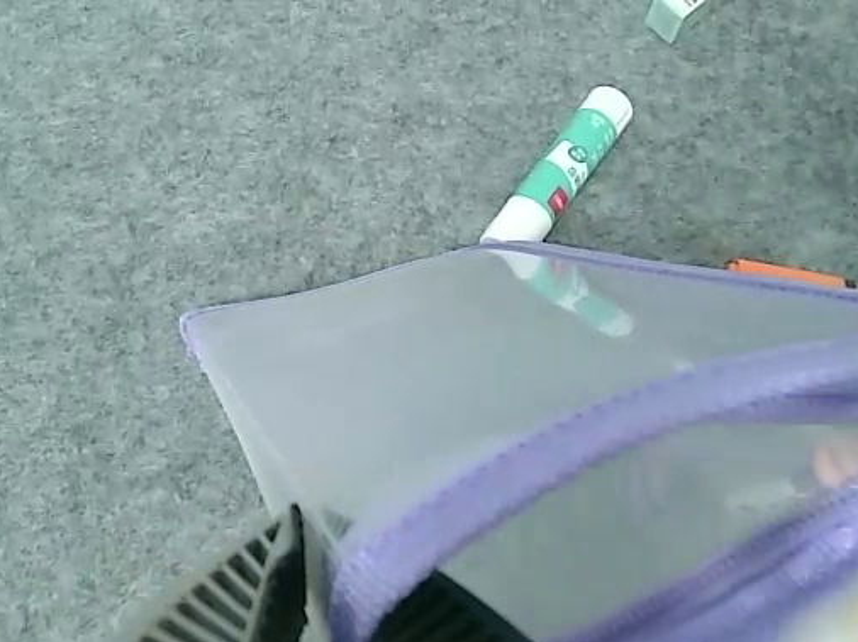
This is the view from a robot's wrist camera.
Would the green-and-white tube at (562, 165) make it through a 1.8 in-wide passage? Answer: Yes.
